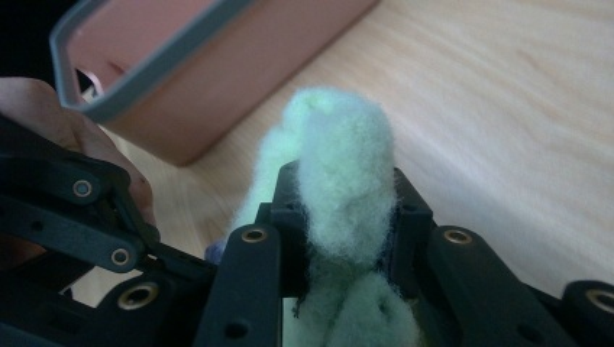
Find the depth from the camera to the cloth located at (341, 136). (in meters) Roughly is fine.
The camera is 0.08 meters from the cloth located at (341, 136).

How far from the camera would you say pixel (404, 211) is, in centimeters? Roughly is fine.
8 centimeters, roughly.

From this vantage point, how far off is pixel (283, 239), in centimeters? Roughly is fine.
8 centimeters or so.

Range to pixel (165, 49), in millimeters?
The camera is 194 millimeters from pixel (165, 49).

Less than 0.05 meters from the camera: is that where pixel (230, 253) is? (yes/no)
No.

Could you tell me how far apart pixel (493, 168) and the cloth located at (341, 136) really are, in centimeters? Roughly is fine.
Straight line: 13 centimeters.

